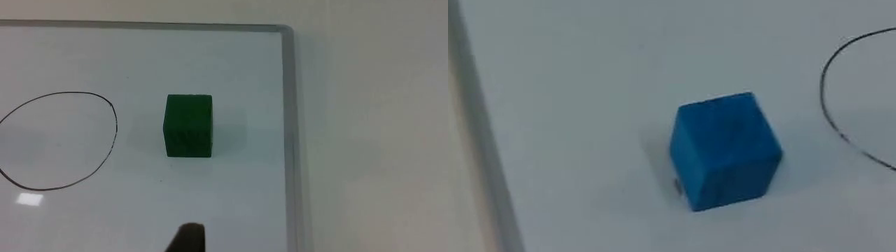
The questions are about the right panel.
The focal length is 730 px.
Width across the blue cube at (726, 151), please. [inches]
2.6 in
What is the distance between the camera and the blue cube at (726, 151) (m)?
0.427 m
